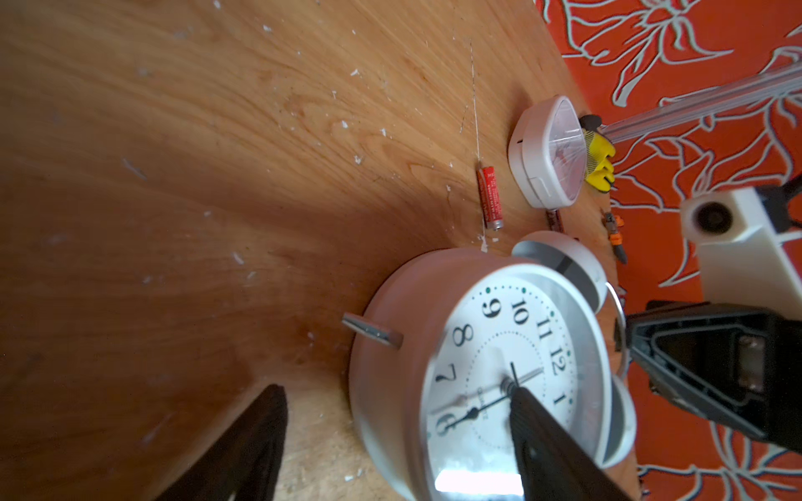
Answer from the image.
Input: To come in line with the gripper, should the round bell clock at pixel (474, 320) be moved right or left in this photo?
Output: left
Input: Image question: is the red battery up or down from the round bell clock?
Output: up
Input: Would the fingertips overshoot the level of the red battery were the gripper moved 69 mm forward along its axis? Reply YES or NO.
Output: NO
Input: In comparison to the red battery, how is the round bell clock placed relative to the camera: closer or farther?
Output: closer
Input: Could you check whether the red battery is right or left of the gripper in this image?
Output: right
